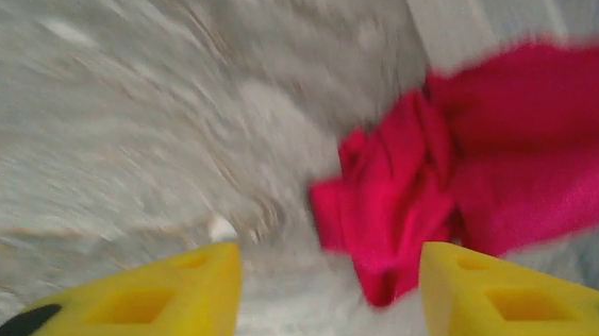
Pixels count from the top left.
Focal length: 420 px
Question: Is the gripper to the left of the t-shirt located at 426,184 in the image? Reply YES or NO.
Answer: YES

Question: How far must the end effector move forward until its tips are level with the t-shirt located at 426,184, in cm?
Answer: About 25.9 centimetres.

